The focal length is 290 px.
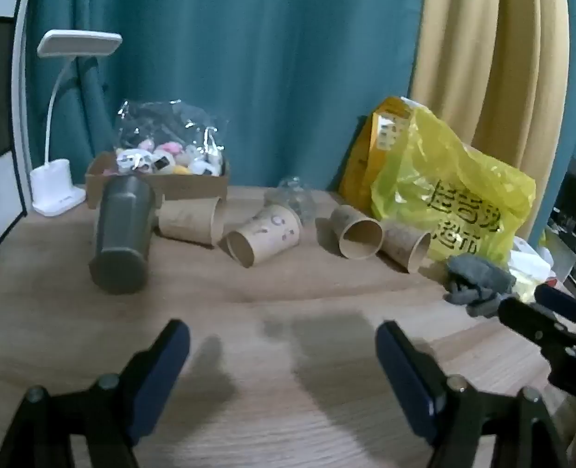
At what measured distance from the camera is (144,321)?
253mm

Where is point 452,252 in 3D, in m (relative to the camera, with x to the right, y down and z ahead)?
(0.296, 0.029, 0.451)

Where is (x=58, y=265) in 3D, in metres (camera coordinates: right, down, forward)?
(-0.298, 0.035, 0.282)

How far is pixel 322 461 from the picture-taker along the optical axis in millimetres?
167

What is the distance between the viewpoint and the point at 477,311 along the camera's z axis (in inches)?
13.37

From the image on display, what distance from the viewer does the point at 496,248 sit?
0.415 meters

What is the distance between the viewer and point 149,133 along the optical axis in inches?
17.00

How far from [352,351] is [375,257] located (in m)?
0.204

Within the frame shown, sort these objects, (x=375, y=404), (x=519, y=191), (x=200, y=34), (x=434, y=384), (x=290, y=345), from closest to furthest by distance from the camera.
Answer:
(x=434, y=384) → (x=375, y=404) → (x=290, y=345) → (x=519, y=191) → (x=200, y=34)

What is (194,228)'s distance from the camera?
35.7cm

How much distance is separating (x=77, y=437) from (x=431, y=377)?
242 millimetres

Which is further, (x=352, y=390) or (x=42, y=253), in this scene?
(x=42, y=253)

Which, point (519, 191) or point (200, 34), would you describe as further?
point (200, 34)

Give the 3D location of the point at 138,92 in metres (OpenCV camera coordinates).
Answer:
(-0.267, -0.262, 0.423)

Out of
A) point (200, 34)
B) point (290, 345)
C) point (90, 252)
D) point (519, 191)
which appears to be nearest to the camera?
point (290, 345)

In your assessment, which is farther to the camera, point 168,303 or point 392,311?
point 392,311

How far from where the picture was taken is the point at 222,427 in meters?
0.181

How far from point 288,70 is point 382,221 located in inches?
13.44

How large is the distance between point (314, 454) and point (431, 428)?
0.162 meters

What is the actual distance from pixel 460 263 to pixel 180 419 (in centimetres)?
41.2

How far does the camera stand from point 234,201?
1.749ft

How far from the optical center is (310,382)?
23.4 centimetres

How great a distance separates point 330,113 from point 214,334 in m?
0.475
